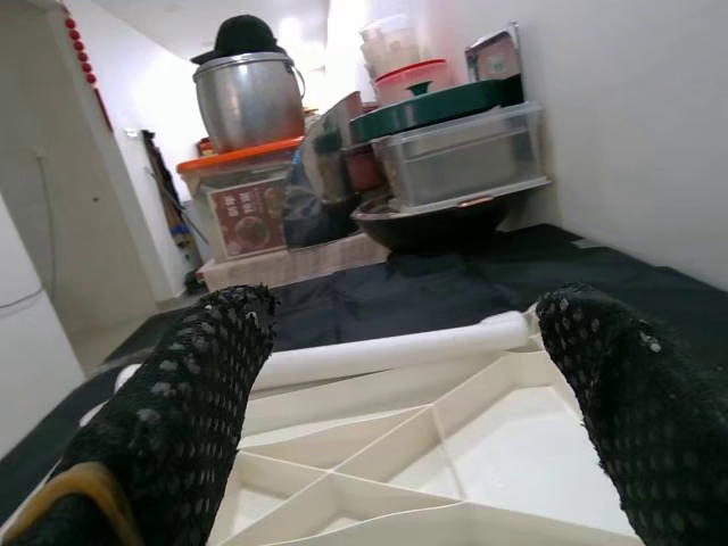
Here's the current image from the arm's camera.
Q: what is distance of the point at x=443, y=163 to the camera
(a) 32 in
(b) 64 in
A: (a)
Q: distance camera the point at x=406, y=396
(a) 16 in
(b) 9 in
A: (a)
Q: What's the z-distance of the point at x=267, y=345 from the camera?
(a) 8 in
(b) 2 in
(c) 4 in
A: (c)
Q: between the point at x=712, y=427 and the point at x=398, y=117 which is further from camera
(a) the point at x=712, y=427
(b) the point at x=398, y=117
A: (b)
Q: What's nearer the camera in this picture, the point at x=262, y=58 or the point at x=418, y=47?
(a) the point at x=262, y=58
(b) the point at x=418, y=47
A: (a)
